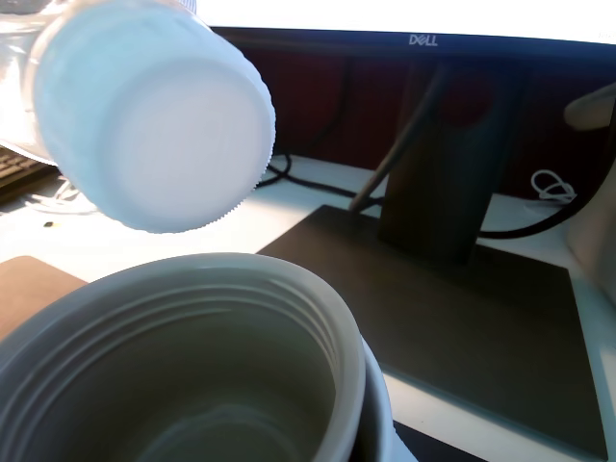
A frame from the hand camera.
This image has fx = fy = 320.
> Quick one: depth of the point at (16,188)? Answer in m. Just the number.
0.315
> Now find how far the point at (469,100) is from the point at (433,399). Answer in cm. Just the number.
17.9
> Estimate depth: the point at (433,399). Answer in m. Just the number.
0.157
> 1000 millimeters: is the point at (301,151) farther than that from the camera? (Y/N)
N
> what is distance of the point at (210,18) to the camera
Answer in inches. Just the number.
8.3
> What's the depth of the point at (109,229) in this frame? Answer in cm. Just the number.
28.4
